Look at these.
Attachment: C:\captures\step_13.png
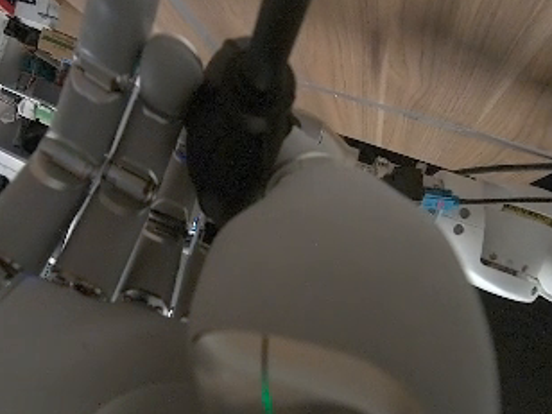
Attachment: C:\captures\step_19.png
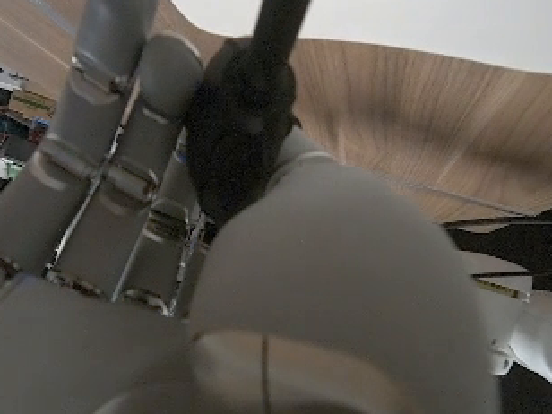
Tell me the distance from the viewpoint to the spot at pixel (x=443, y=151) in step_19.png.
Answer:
about 394 millimetres
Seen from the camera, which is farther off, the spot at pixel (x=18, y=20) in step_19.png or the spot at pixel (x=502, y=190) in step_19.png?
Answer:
the spot at pixel (x=502, y=190) in step_19.png
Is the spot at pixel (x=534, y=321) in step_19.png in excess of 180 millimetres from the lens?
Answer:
yes
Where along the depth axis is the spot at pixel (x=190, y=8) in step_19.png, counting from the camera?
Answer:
about 210 millimetres
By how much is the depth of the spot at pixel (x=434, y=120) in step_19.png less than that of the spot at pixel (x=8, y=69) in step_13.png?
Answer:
1602 millimetres
